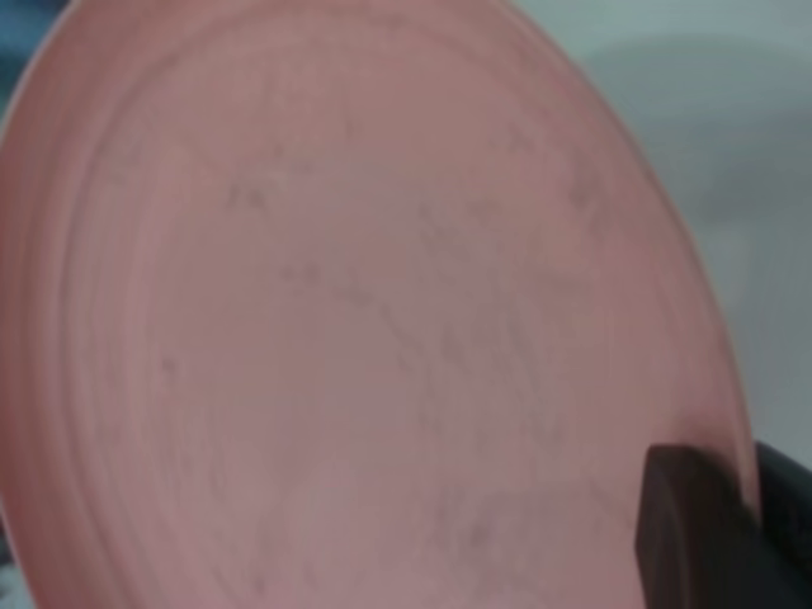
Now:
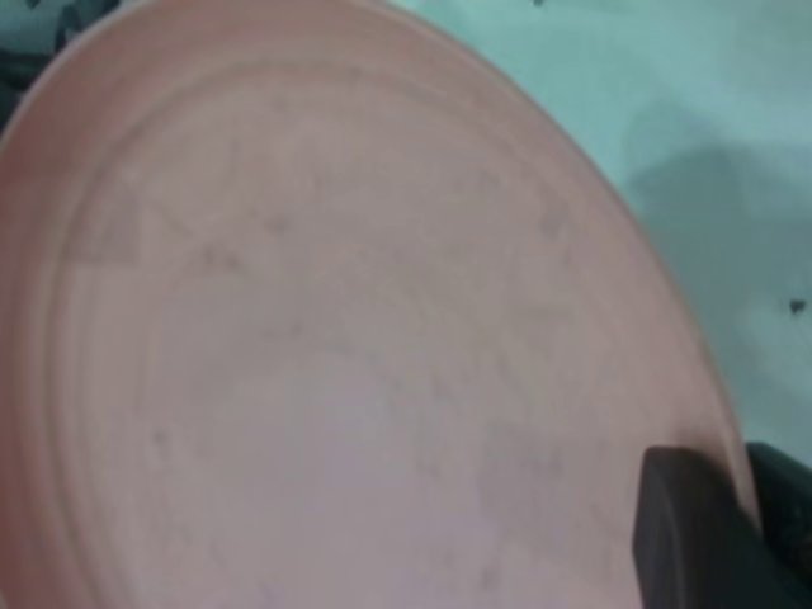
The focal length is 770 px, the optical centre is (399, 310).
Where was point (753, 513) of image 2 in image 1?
on the gripper
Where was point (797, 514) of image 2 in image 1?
on the gripper
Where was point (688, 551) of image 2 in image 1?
on the gripper
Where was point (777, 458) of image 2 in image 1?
on the gripper
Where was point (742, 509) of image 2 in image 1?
on the gripper
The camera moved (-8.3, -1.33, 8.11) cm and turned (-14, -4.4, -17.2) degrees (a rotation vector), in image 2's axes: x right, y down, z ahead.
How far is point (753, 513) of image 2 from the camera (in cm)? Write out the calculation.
Match in image 1: it moves with the camera, so can't triangulate
Depth ≈ 10.3 cm
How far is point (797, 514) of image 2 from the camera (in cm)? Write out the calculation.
Match in image 1: it moves with the camera, so can't triangulate
Depth ≈ 10.1 cm
